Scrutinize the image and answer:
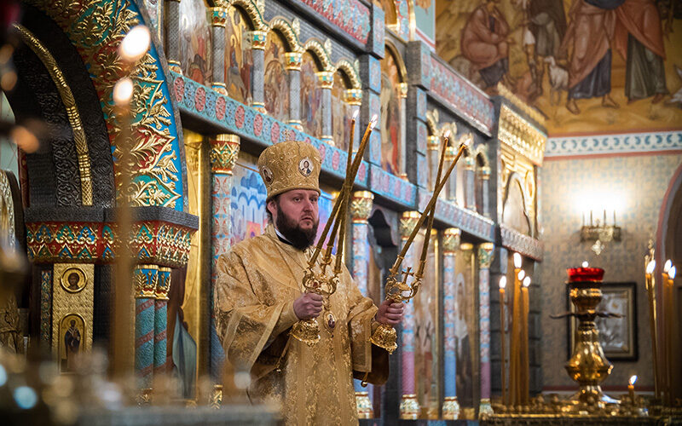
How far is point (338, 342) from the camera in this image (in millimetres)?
9150

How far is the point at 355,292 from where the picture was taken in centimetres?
958

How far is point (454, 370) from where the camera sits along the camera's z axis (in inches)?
1109

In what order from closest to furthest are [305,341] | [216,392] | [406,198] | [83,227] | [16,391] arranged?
[16,391] < [305,341] < [83,227] < [216,392] < [406,198]

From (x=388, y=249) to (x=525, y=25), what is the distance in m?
13.7

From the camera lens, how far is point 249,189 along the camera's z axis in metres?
17.3

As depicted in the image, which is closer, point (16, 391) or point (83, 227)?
point (16, 391)

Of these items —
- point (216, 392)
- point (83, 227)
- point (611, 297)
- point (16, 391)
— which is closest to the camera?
point (16, 391)

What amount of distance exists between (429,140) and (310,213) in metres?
17.9

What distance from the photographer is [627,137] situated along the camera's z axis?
36.7 m

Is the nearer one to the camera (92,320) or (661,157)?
(92,320)

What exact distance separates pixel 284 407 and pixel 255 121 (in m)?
8.07

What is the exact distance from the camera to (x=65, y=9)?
11.9 metres

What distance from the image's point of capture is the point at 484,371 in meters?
30.8

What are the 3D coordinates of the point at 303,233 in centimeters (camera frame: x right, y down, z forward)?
(-17, 9, 921)

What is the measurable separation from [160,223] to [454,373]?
15996mm

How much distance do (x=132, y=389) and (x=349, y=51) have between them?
17800 millimetres

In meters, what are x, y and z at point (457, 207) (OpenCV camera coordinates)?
(1.63, -0.08, 28.21)

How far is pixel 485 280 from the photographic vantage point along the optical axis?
31.1m

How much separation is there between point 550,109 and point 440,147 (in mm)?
10409

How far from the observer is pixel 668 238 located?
35559 millimetres

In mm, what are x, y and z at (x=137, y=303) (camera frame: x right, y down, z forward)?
(-1292, 577, 12804)

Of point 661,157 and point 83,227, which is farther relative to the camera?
point 661,157
